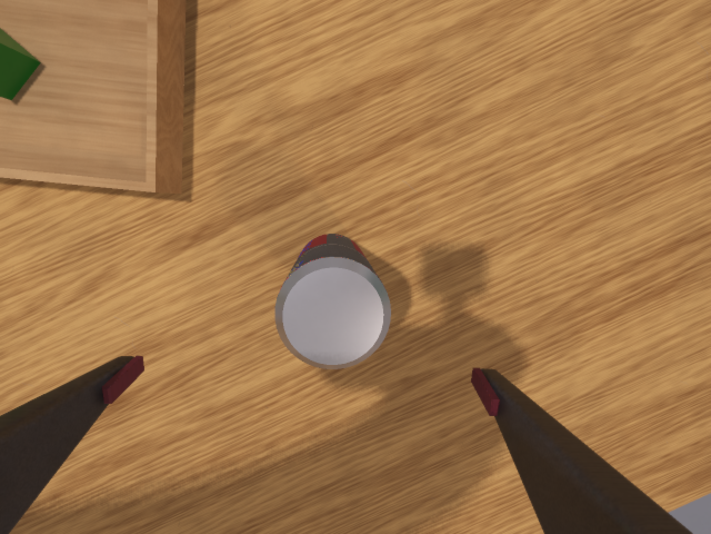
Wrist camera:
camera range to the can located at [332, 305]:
6.6 in
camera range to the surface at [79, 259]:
11.3 in
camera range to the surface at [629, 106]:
11.6 in
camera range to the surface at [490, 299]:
12.4 in
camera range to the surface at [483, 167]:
11.6 in
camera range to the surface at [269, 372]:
12.3 in
